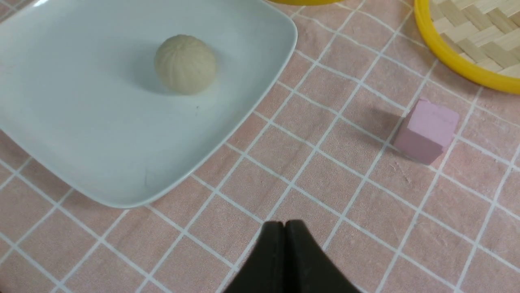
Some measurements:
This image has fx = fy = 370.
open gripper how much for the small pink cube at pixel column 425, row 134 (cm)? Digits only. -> 3.9
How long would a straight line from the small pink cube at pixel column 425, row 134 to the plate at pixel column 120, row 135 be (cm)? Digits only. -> 25.3
